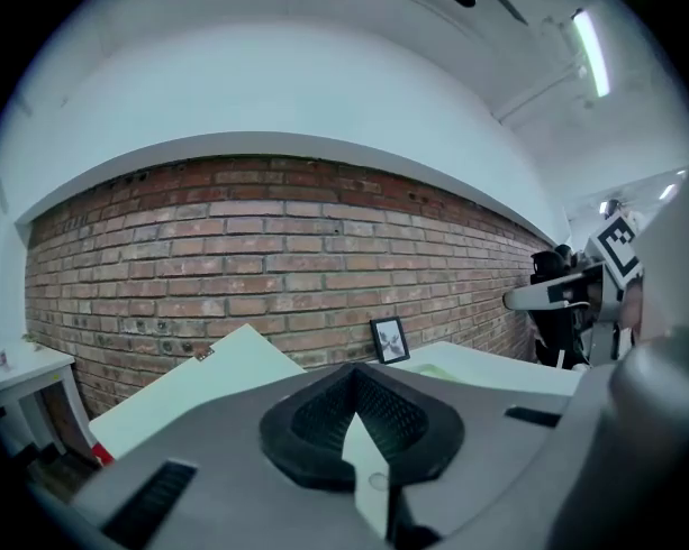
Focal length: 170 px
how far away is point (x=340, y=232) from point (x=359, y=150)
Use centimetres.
About 27.7 cm apart.
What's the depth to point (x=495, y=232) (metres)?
About 0.873 m from the camera.
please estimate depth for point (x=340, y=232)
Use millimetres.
Its depth is about 547 mm.
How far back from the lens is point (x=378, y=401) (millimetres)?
Close to 78 mm.
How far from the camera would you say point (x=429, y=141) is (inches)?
Looks like 21.7 in.
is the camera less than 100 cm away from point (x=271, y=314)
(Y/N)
Y
